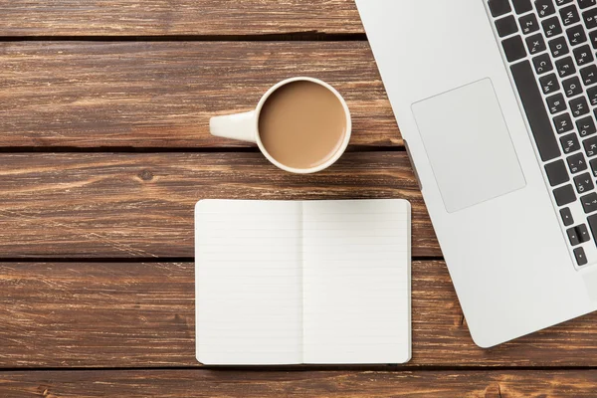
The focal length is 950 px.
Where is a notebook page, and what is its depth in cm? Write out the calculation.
Pixel: (249, 282)
Opposite edges: (245, 202), (251, 363)
Span in the image = sqrt((251 - 245)^2 + (363 - 202)^2) = 161 px
Real span: about 14.8 cm
Distance from the camera = focal length * real span / span in the image = 950 * 14.8 / 161 = 87.3 cm
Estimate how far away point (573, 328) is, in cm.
88.2
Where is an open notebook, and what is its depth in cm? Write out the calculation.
Pixel: (302, 281)
Opposite edges: (197, 281), (408, 283)
Span in the image = sqrt((408 - 197)^2 + (283 - 281)^2) = 211 px
Real span: about 19.3 cm
Distance from the camera = focal length * real span / span in the image = 950 * 19.3 / 211 = 86.9 cm
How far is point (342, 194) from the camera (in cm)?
88.1
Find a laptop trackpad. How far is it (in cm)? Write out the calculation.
Pixel: (469, 145)
Opposite edges: (450, 91), (486, 200)
Span in the image = sqrt((486 - 450)^2 + (200 - 91)^2) = 115 px
Real span: about 10.3 cm
Distance from the camera = focal length * real span / span in the image = 950 * 10.3 / 115 = 85.1 cm
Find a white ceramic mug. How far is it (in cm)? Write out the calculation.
Pixel: (251, 127)
Opposite edges: (209, 124), (351, 130)
Span in the image = sqrt((351 - 209)^2 + (130 - 124)^2) = 142 px
Real span: about 12.5 cm
Distance from the camera = focal length * real span / span in the image = 950 * 12.5 / 142 = 83.6 cm
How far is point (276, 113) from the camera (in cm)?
83.0
